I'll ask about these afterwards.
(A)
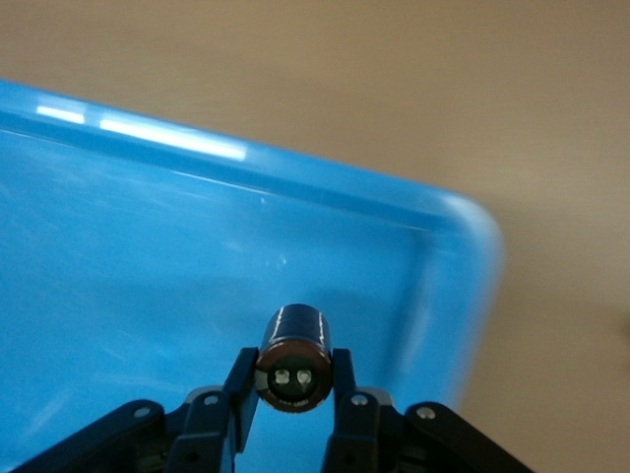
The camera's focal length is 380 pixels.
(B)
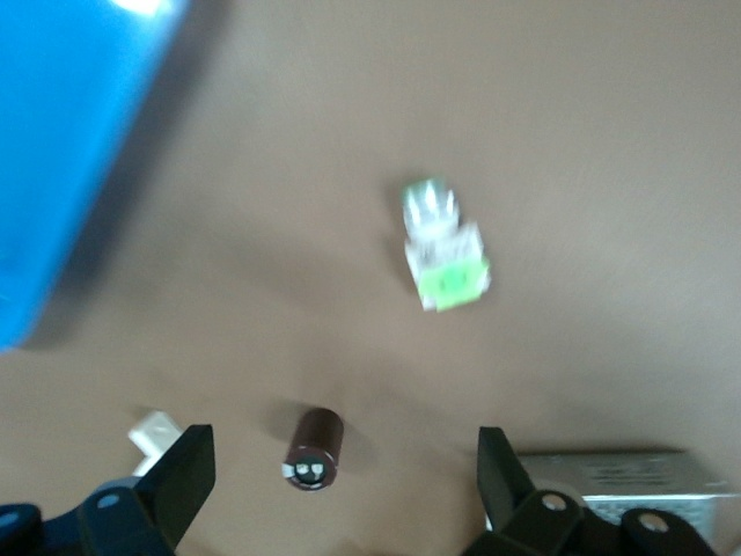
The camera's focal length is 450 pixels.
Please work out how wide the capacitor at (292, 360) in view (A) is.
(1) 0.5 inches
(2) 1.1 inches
(2)
